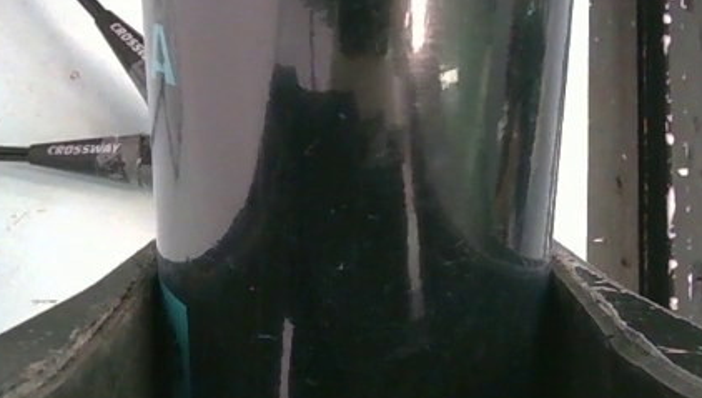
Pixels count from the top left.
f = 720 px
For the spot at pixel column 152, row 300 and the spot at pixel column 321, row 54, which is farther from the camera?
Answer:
the spot at pixel column 152, row 300
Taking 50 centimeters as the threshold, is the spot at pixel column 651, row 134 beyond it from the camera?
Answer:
no
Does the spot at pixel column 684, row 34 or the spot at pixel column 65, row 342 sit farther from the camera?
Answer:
the spot at pixel column 684, row 34
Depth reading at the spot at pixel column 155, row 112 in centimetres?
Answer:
approx. 10.4 centimeters
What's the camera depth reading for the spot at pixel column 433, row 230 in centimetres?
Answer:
approx. 9.2 centimeters
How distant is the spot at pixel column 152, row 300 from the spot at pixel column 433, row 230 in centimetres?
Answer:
approx. 4.8 centimeters
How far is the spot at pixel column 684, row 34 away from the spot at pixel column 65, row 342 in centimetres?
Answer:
approx. 35.7 centimeters
